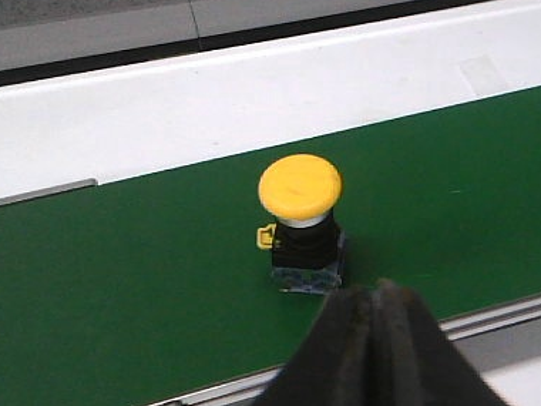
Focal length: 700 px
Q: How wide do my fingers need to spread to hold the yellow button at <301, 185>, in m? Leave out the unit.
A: 0.038
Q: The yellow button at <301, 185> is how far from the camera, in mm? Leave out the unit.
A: 324
